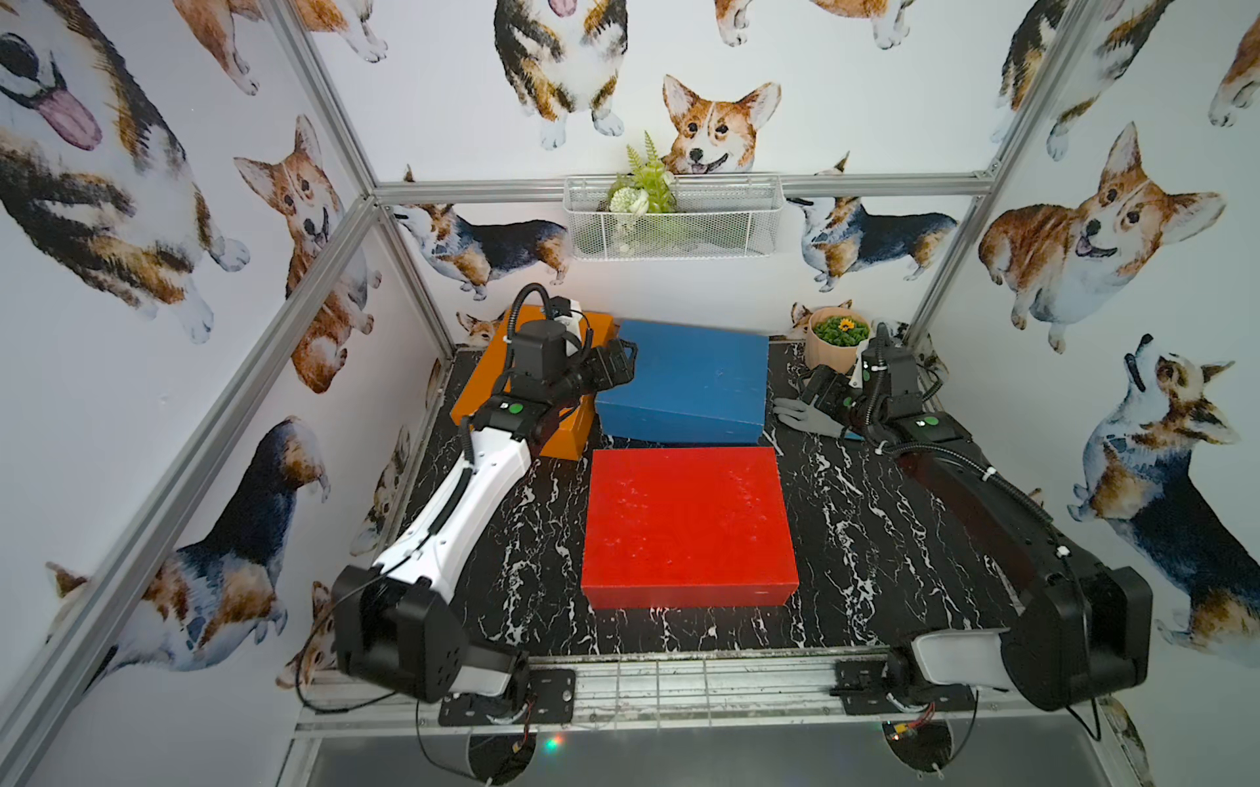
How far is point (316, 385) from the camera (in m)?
0.780
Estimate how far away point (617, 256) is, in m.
0.925
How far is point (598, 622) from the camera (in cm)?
82.6
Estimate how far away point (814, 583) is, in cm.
86.3
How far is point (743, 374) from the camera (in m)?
1.027
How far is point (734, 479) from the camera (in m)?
0.870
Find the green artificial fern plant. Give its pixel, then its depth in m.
(647, 189), 0.840 m
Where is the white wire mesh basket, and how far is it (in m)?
(610, 216), 0.854 m
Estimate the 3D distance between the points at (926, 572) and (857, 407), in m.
0.399
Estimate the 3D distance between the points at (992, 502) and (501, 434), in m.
0.523
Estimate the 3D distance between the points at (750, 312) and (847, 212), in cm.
31.5
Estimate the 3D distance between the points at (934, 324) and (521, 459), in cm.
108.4
